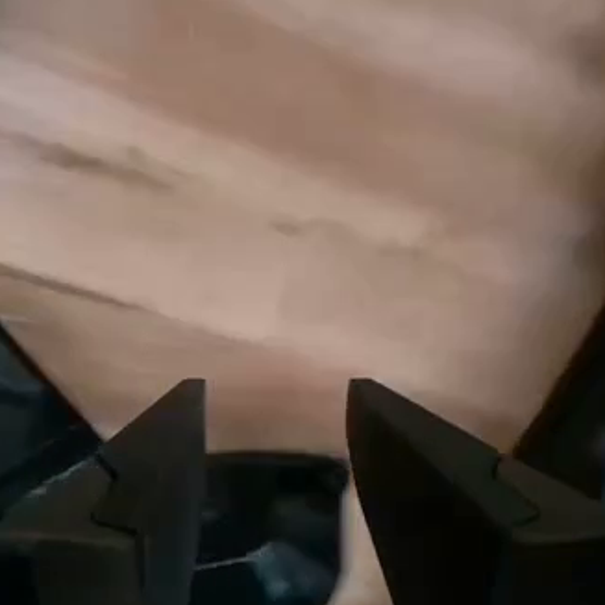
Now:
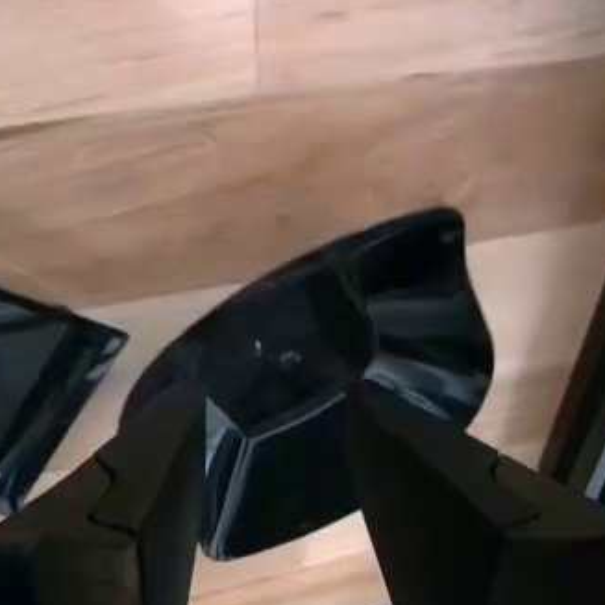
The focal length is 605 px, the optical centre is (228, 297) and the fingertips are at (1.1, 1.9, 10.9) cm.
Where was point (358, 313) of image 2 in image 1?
[265, 503]
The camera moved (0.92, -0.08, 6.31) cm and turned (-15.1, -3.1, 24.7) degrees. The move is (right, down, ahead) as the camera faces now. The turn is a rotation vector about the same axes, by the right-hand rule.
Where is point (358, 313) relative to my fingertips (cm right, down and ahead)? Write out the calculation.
Same point in image 1: (265, 503)
Lens distortion: small, but there's too little parallax to triangulate reliably
Depth by eye ≈ 14.9 cm
Right of the camera = (x - centre x) × depth / focal length = (358 - 228) × 14.9 / 605 = 3.2 cm
Down from the camera = (y - centre y) × depth / focal length = (313 - 297) × 14.9 / 605 = 0.4 cm
Offset = (right, down, depth) - fingertips = (3.2, 0.4, 14.9) - (1.1, 1.9, 10.9) = (2.1, -1.5, 4.0) cm
Between the fingers? no
